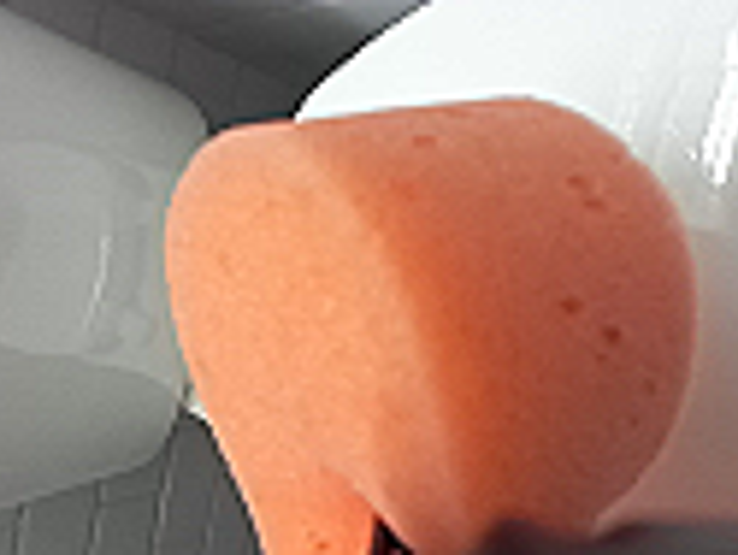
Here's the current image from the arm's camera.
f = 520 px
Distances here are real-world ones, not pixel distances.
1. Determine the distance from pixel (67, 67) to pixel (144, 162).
80 millimetres
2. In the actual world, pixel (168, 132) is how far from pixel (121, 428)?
246 millimetres
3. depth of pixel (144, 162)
390 millimetres
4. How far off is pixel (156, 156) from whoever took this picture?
398 millimetres
